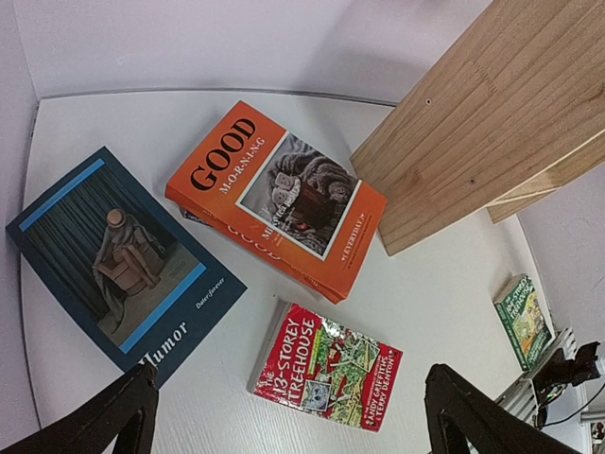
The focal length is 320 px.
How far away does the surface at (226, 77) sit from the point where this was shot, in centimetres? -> About 54.6 cm.
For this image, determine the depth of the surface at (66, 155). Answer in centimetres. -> Its depth is about 38.8 cm.
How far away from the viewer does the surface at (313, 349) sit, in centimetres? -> Estimated at 40.0 cm.
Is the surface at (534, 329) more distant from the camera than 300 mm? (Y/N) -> Y.
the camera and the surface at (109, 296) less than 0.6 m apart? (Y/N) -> Y.
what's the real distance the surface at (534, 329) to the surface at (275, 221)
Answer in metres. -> I'd say 0.669 m.
